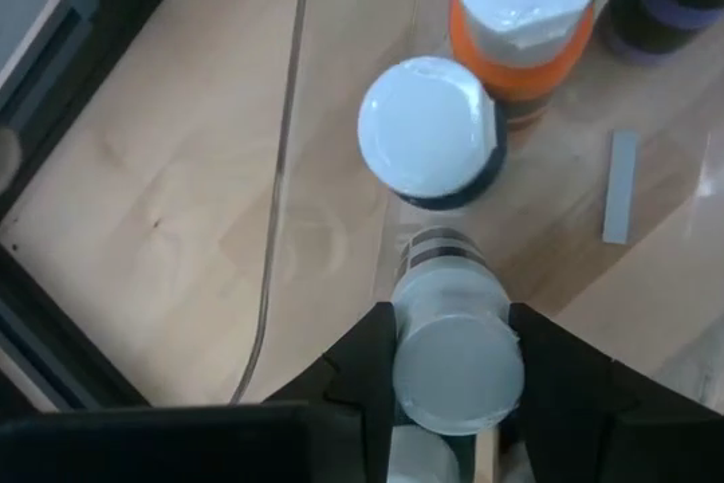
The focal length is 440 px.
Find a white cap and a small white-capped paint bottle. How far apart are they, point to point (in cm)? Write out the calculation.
White cap: at (425, 114), depth ≈ 8.1 cm
Small white-capped paint bottle: at (457, 360), depth ≈ 8.3 cm
Offset across the image ≈ 4.7 cm
Depth offset = 8.3 - 8.1 = 0.2 cm
Straight-line distance = √(offset across the image² + depth offset²) = √(4.7² + 0.2²) = 4.7 cm
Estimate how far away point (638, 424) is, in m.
0.054
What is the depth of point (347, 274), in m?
0.198
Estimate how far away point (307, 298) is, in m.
0.202
